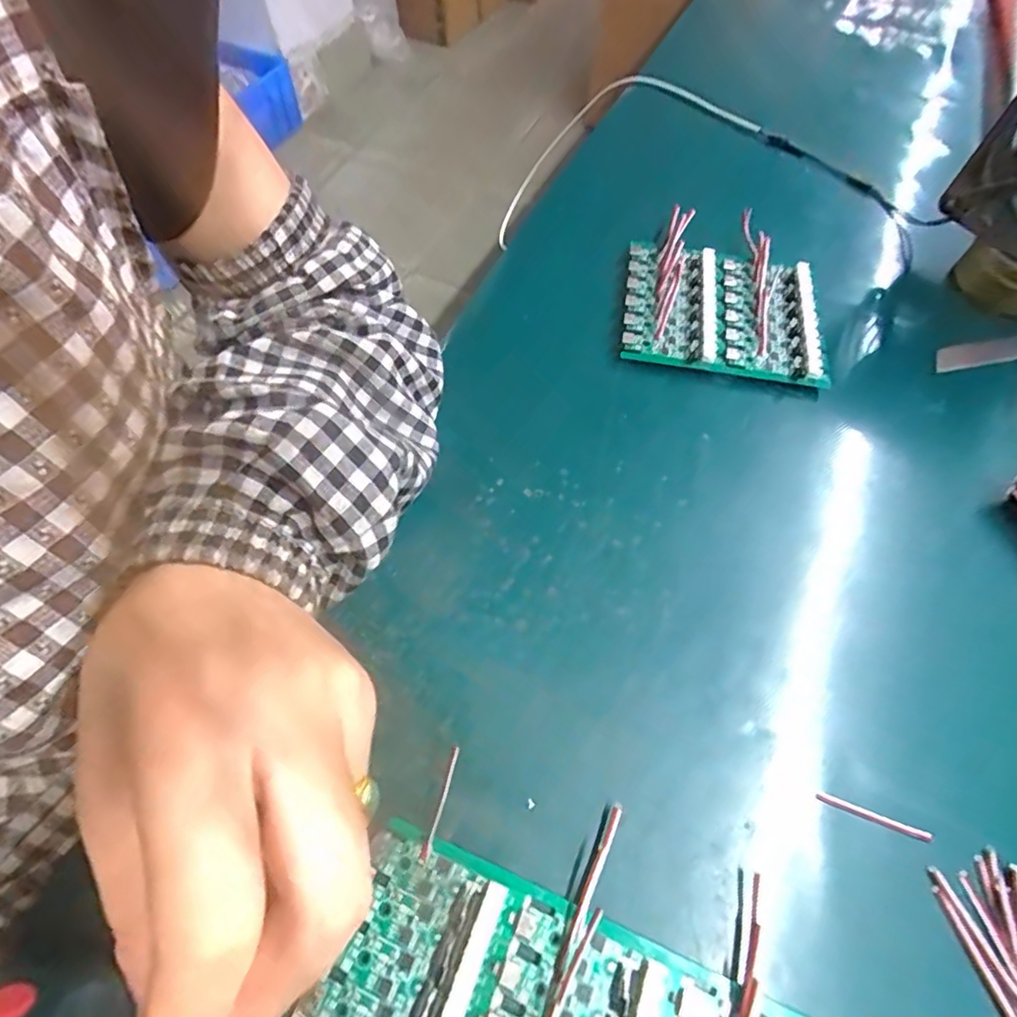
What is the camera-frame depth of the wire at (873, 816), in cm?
24.0
